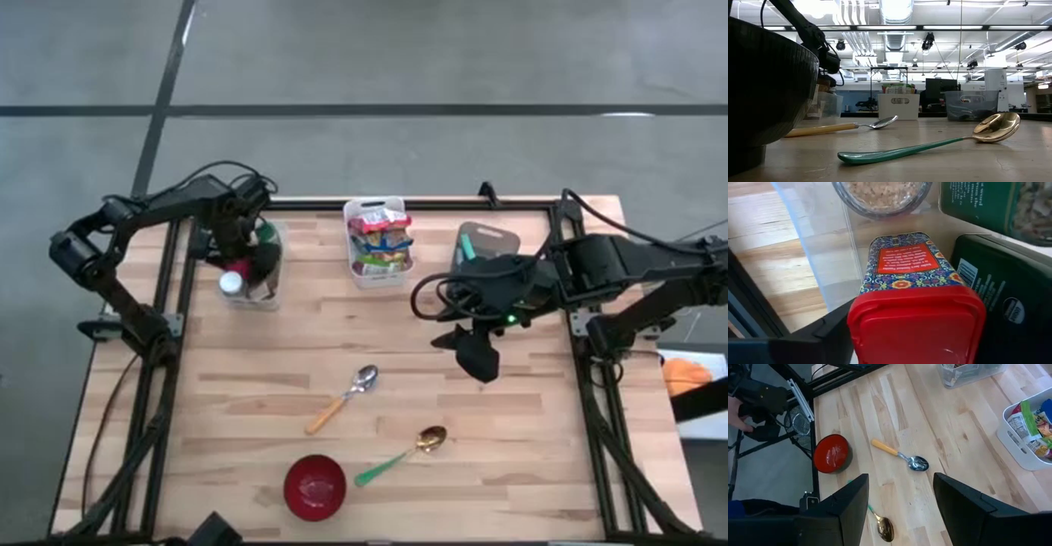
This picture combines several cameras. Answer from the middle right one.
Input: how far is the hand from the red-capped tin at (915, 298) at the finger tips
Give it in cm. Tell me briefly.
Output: The red-capped tin at (915, 298) lies roughly 5.4 centimeters from the fingertips.
